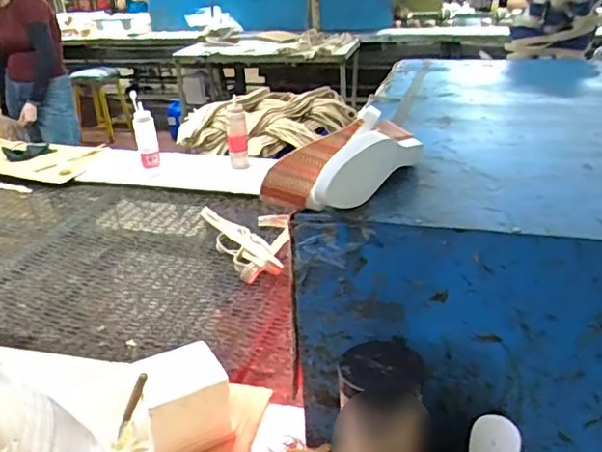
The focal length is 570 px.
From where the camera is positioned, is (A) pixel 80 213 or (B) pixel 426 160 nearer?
(B) pixel 426 160

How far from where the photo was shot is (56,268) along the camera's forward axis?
4.280 feet

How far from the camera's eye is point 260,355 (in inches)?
39.04

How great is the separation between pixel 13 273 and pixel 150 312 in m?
0.391

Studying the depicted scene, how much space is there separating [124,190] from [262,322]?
2.689ft

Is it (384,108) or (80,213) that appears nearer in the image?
(384,108)

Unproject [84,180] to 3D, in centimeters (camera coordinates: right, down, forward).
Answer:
(-66.2, -14.0, 173.4)

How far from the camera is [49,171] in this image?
1.754m

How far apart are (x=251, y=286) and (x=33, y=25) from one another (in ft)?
5.807

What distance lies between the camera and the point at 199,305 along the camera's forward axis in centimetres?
114.1

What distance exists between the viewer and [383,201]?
2.137 feet

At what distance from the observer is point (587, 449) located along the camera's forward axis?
2.180 feet

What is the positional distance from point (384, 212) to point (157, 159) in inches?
47.42

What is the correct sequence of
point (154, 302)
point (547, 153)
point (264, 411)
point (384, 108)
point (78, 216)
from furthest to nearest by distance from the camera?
point (78, 216), point (154, 302), point (384, 108), point (264, 411), point (547, 153)

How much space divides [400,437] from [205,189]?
3.695ft

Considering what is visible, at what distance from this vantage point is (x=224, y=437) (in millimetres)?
783

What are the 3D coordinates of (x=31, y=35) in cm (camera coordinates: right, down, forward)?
(-112.0, -79.1, 235.6)

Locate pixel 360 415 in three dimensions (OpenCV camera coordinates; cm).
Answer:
(6.6, 21.0, 62.9)

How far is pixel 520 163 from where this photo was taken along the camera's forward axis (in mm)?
719

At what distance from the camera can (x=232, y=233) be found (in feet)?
4.396

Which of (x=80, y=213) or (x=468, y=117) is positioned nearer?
(x=468, y=117)

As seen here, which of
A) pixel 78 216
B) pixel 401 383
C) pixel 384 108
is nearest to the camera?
pixel 401 383

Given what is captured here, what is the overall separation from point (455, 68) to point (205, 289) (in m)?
0.743
